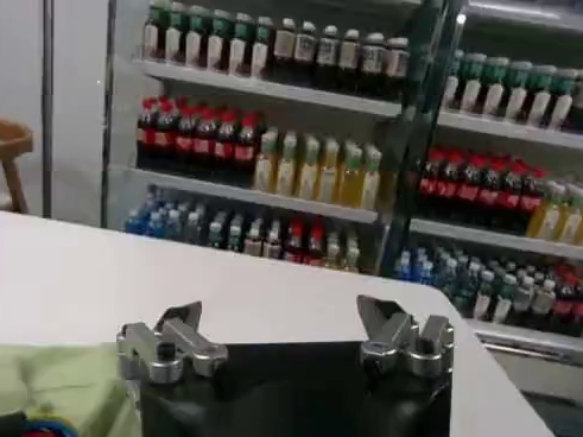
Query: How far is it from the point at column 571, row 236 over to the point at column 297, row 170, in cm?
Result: Approximately 97.3 cm
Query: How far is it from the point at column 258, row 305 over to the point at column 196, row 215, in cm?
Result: Approximately 95.6 cm
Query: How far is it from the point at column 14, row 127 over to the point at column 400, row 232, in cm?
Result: Approximately 161.7 cm
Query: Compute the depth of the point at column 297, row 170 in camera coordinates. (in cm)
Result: Approximately 136.7 cm
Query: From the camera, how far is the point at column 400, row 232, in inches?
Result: Approximately 50.5 in
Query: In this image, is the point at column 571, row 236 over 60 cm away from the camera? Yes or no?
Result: Yes
